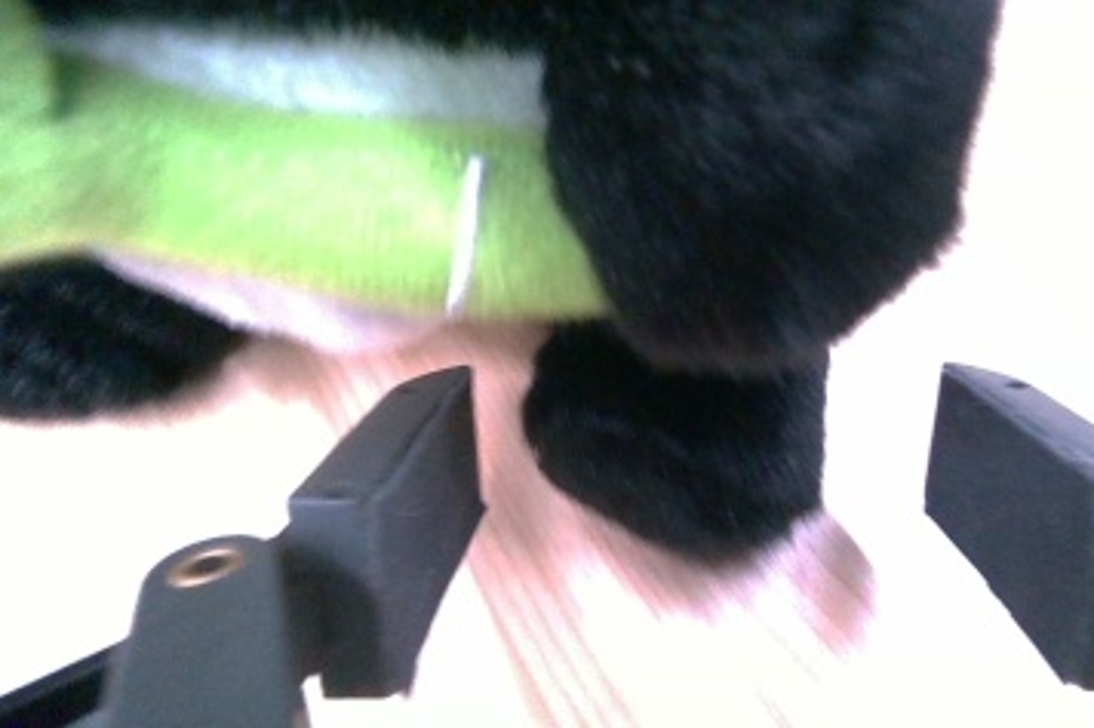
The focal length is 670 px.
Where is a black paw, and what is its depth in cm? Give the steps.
Position in the image: (686, 453)
Edge pixels: (527, 427), (822, 468)
Apparent size = √((822 − 527)² + (468 − 427)²) = 298 px
True size ≈ 5.2 cm
Distance from the camera = focal length × true size / apparent size = 670 × 5.2 / 298 = 11.7 cm
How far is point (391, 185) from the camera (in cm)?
7.7
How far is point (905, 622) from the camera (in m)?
0.11
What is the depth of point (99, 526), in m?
0.11
